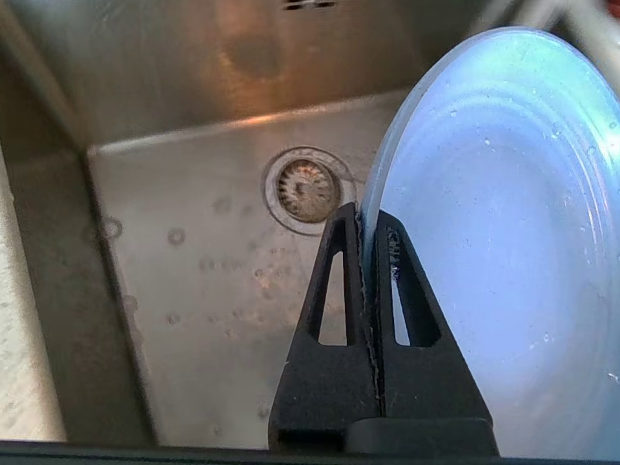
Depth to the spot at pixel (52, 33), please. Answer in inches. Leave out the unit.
13.1
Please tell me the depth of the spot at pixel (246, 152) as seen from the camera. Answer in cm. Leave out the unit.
53.0
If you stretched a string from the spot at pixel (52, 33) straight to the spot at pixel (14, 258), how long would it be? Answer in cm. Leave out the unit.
19.7
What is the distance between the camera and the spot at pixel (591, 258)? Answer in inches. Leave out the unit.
8.1
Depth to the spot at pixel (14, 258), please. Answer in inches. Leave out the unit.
9.3
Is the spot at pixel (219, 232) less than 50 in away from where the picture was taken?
yes
